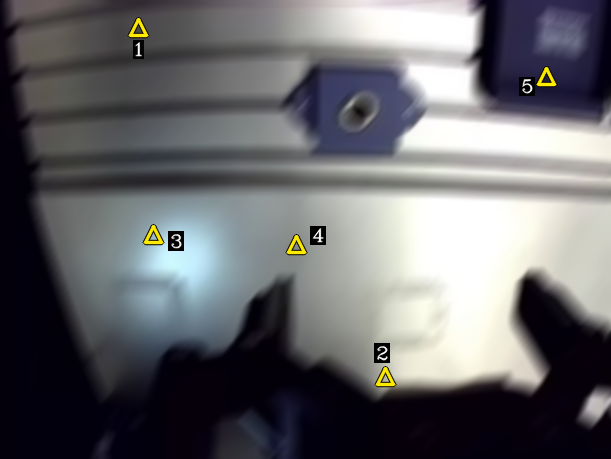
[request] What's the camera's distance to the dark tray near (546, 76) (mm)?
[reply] 383 millimeters.
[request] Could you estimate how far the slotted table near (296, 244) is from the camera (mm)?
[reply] 477 millimeters.
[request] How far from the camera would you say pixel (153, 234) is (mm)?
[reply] 474 millimeters.
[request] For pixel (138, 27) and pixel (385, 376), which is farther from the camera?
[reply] Pixel (385, 376).
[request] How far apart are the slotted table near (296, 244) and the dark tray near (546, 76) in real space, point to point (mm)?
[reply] 300 millimeters.
